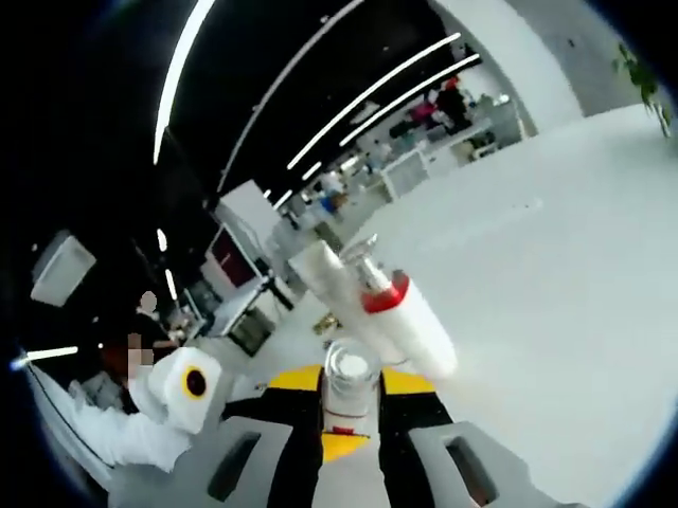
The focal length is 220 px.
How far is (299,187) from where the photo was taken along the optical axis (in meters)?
4.560

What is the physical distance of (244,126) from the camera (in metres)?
2.634

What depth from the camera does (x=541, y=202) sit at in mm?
301

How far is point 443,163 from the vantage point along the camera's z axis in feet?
6.491

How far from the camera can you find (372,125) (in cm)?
375.1

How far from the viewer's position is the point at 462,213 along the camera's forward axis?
0.499 meters

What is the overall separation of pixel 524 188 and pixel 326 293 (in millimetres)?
486

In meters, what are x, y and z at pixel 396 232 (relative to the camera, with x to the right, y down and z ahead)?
(0.138, -0.105, 0.705)

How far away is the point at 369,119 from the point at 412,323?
4514 mm

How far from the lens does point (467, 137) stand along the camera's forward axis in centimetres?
186.7

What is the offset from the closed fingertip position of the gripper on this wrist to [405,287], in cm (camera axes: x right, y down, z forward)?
(2.8, -3.8, 4.2)

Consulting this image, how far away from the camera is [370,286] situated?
18.0cm

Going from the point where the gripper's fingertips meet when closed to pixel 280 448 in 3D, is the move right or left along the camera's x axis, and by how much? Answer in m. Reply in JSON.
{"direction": "left", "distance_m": 0.032}

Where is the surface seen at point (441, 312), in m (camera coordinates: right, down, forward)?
(0.123, 0.067, 0.294)

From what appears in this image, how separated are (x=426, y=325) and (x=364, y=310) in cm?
5.5

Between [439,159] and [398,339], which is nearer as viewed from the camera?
[398,339]

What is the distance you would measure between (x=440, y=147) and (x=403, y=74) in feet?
8.291

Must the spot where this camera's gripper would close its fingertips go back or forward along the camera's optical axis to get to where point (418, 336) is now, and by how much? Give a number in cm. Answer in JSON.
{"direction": "forward", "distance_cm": 5.3}

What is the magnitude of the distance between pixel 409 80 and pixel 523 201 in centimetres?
436.4

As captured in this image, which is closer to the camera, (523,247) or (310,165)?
(523,247)

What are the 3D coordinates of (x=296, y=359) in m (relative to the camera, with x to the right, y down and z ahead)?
(-0.123, 0.202, 0.441)

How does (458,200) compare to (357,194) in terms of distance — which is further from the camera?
(357,194)

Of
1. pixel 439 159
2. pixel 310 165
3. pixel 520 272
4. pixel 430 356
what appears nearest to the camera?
pixel 430 356

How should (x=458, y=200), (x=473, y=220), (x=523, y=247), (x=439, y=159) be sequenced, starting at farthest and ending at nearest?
(x=439, y=159) → (x=458, y=200) → (x=473, y=220) → (x=523, y=247)

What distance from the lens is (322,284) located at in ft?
0.683

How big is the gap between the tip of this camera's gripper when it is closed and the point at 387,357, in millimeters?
116

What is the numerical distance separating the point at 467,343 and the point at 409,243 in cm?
36.8
